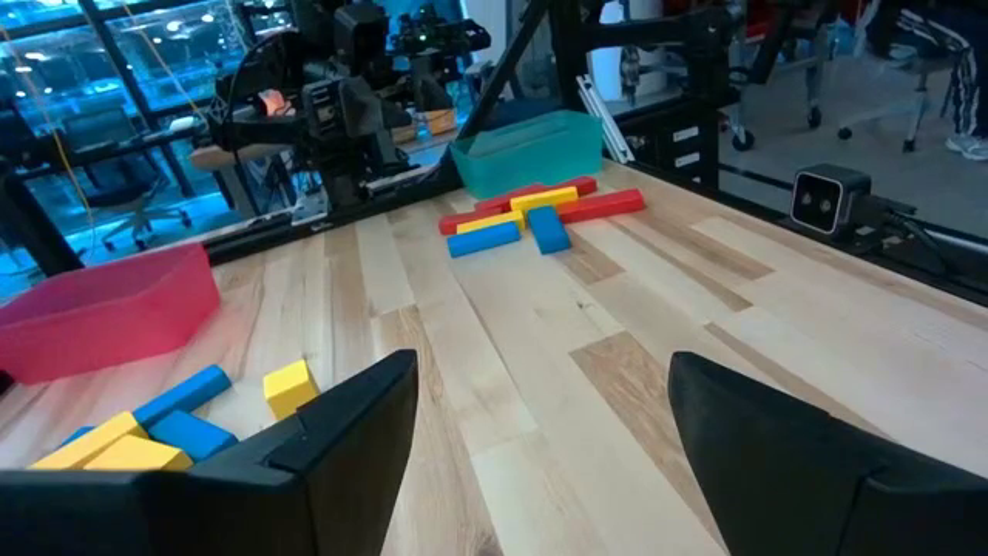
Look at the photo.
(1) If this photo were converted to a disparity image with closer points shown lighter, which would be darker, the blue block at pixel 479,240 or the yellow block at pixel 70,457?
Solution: the blue block
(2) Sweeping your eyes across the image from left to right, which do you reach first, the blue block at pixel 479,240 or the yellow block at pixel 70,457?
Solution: the yellow block
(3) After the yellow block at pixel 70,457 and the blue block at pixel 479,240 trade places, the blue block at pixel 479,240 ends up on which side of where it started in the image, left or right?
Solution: left
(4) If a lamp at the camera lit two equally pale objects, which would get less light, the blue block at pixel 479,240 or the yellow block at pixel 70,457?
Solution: the blue block
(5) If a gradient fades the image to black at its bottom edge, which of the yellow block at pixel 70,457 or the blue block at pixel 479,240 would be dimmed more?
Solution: the yellow block
